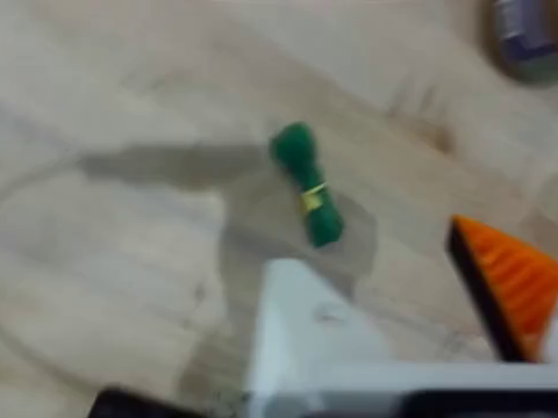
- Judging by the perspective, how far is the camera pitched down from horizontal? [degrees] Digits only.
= 79
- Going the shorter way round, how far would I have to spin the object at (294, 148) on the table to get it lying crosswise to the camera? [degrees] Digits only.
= 65
